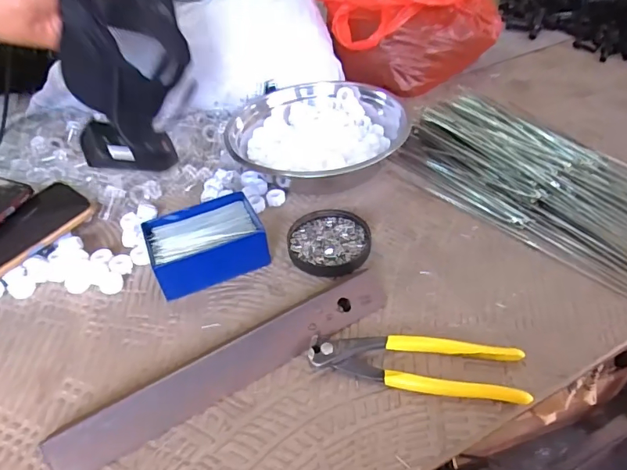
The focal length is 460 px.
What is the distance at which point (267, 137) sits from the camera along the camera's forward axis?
596mm

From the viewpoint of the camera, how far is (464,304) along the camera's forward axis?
0.414 meters

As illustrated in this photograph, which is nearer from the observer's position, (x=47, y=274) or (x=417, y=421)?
(x=417, y=421)

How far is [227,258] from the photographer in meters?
0.448

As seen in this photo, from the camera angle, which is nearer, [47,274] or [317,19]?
[47,274]

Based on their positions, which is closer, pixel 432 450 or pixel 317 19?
pixel 432 450

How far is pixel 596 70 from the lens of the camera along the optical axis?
74.9cm

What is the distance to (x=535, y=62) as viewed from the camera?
2.614 ft

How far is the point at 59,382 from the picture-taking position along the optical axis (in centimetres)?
38.9

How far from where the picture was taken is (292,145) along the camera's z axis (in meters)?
0.569

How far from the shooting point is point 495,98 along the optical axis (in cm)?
69.8

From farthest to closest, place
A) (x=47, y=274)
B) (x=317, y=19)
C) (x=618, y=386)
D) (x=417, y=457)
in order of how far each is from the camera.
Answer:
(x=618, y=386), (x=317, y=19), (x=47, y=274), (x=417, y=457)

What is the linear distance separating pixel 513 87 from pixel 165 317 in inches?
24.85

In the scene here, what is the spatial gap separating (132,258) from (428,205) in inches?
12.98

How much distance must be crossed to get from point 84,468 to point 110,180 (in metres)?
0.349

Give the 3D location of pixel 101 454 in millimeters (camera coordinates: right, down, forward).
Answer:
(-154, 160, 333)

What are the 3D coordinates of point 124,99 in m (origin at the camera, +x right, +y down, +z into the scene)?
(-0.193, -0.138, 0.467)

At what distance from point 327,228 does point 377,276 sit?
85mm

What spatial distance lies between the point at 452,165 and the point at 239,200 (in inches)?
10.46

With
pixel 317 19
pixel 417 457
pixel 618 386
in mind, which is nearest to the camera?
pixel 417 457

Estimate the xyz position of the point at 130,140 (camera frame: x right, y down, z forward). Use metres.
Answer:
(-0.191, -0.099, 0.477)

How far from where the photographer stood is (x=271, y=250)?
19.13 inches

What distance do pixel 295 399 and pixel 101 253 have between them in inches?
10.74
